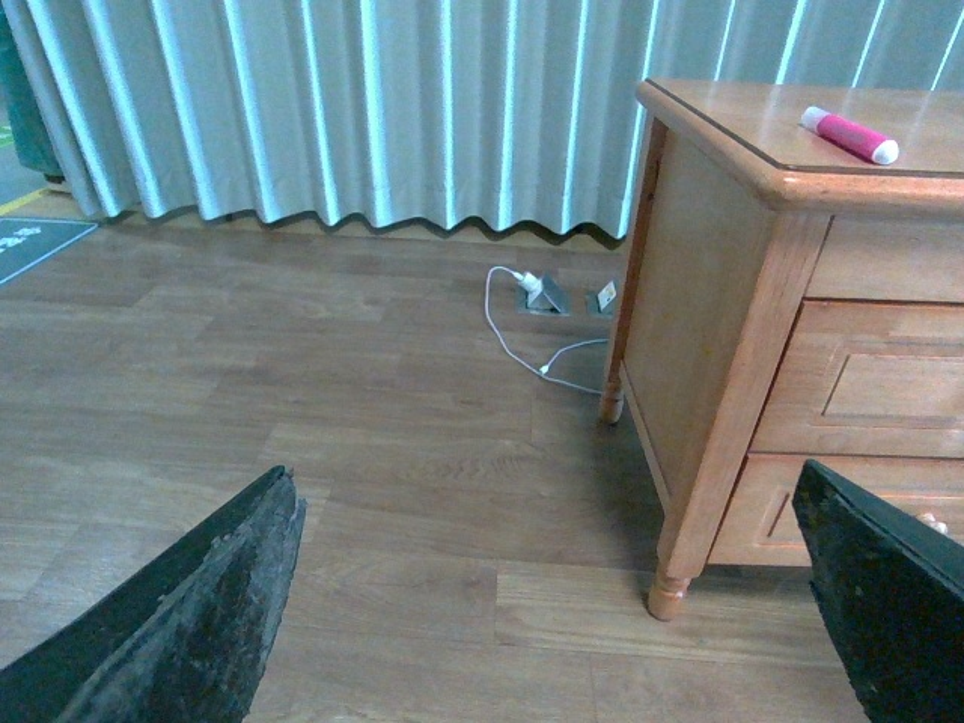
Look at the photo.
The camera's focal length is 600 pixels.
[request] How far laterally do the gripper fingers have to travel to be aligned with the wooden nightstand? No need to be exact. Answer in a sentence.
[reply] The lateral offset of the wooden nightstand from the gripper fingertips is 225 mm to the right.
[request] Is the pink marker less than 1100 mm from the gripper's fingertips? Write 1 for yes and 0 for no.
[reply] 1
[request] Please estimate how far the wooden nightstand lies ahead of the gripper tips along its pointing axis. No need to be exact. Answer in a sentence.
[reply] The forward distance from the fingertips along the gripper's axis to the wooden nightstand is 330 mm.
